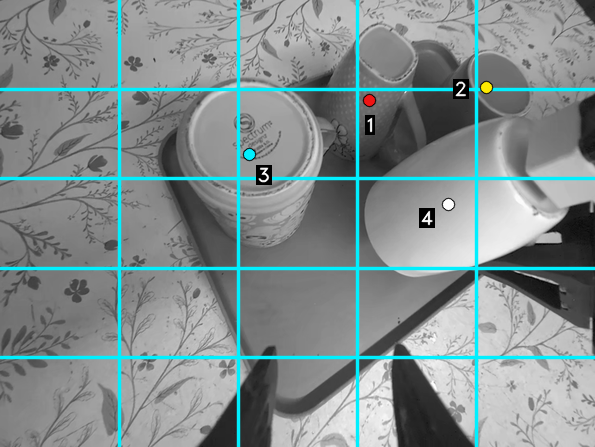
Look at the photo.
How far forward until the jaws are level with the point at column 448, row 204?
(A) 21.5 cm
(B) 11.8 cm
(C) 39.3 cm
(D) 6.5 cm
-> (D)
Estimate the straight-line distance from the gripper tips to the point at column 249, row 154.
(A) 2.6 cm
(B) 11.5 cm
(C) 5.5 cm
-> (B)
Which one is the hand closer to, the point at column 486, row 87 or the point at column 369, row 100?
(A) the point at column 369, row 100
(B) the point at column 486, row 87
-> (A)
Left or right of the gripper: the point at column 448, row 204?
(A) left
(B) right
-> (B)
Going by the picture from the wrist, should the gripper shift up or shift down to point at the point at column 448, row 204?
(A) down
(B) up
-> (B)
